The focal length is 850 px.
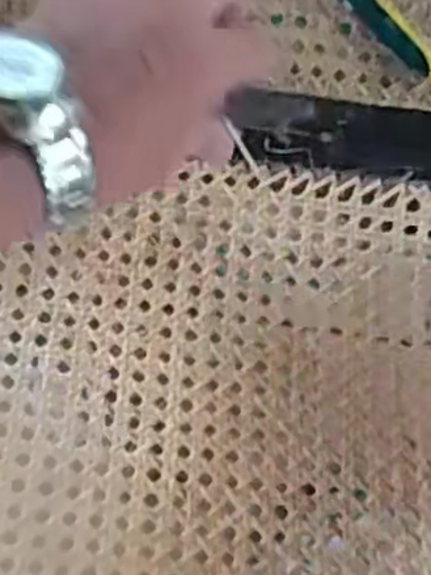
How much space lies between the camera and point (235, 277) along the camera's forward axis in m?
0.443

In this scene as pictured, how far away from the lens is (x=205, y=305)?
0.435m

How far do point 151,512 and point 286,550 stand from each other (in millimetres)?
65

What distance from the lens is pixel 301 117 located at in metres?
0.465

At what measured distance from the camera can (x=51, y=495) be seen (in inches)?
15.27

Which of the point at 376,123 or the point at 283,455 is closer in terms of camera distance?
the point at 283,455

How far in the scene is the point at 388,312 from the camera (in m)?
0.451

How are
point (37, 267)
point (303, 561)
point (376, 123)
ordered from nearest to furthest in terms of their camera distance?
point (303, 561) < point (37, 267) < point (376, 123)

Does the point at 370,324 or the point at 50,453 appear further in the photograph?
the point at 370,324

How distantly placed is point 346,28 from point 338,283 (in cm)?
13.8

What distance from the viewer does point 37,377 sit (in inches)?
16.15

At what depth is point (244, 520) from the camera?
0.392 m

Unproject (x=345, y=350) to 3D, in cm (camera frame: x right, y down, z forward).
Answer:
(6.8, 3.3, 43.9)

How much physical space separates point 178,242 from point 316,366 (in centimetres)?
9.6

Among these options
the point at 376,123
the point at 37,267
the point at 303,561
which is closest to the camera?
the point at 303,561

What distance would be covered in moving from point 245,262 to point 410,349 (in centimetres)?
9.8

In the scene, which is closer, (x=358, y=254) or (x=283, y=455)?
(x=283, y=455)

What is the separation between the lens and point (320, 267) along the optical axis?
452 millimetres

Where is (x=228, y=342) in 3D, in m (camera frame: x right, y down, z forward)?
(0.007, 0.028, 0.430)

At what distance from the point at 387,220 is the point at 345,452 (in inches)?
5.19

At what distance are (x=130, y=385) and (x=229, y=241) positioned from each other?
9.5 cm

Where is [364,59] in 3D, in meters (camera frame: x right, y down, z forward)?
(0.081, -0.123, 0.462)

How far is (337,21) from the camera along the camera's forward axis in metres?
0.462
